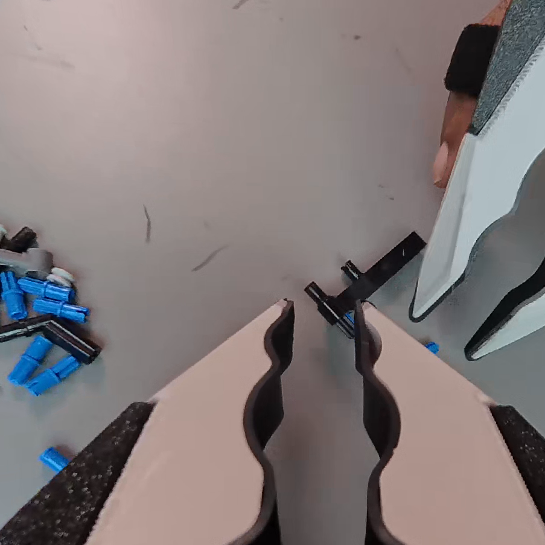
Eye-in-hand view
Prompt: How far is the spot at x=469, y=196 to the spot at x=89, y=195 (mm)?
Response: 131 mm

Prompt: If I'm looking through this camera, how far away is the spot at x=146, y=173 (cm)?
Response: 19.9 cm

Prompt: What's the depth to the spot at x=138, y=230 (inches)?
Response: 7.4 in

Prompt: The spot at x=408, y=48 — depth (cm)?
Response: 26.3 cm

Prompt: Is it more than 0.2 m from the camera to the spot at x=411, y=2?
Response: yes

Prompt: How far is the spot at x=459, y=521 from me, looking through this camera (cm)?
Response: 6.4 cm

